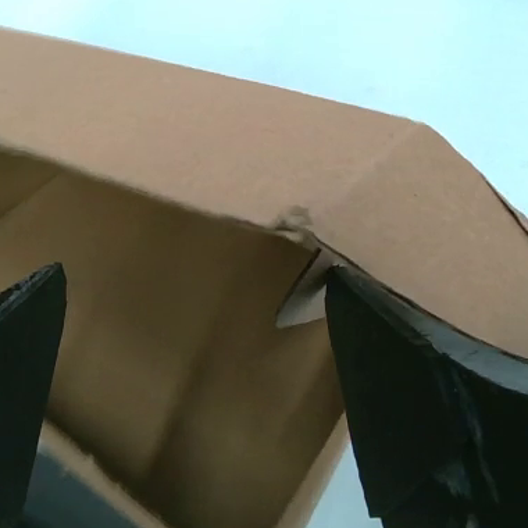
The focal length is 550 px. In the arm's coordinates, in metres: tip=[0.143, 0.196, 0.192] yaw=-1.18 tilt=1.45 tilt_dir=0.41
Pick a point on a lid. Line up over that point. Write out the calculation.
Lid: pixel (164, 117)
Going straight down, the gripper lands at: (245, 420)
Gap right in the image ~ -0.005 m
Gap up in the image ~ 0.042 m
Image right, in the arm's axes = (cos(yaw), sin(yaw)) = (cos(-1.18), sin(-1.18)) = (0.381, -0.925)
Image up, in the arm's axes = (-sin(yaw), cos(yaw)) = (0.925, 0.381)
Move = gap right * image right + gap up * image up = -0.005 * (0.381, -0.925) + 0.042 * (0.925, 0.381) = (0.037, 0.021) m
Goal = tip + move = (0.143, 0.196) + (0.037, 0.021) = (0.180, 0.217) m
Length of the move = sqrt(0.037**2 + 0.021**2) = 0.043 m
Lined up already (within 0.02 m)? 0.043 >= 0.02, so no
